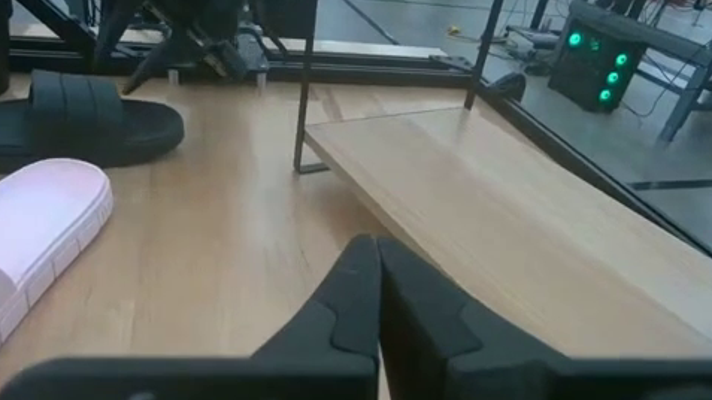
> Tell me the distance from the viewpoint to the spot at pixel <85, 58>.
[a] 2664 millimetres [b] 934 millimetres [c] 1578 millimetres [d] 553 millimetres
d
> How much distance separates the camera from the spot at pixel <517, 61>?
[a] 2103 millimetres [b] 1185 millimetres [c] 3733 millimetres [d] 6627 millimetres
c
> Work out how far the spot at pixel <348, 311> is from the camera's viewpoint.
[a] 72 millimetres [b] 137 millimetres [c] 263 millimetres
a
> How far away from the viewer does the spot at pixel <663, 52> sit?
[a] 631 millimetres [b] 2984 millimetres [c] 1372 millimetres
b
> Compare the depth of the spot at pixel <651, 47> and the spot at pixel <212, 99>; which is closer to the camera?
[a] the spot at pixel <651, 47> [b] the spot at pixel <212, 99>
b
> I'd like the distance from the camera to the spot at pixel <363, 314>.
[a] 281 millimetres [b] 141 millimetres [c] 558 millimetres [d] 71 millimetres
d
> How far is the spot at pixel <212, 99> away from the spot at pixel <363, 314>?
[a] 72 millimetres [b] 140 millimetres [c] 517 millimetres [d] 269 millimetres
c
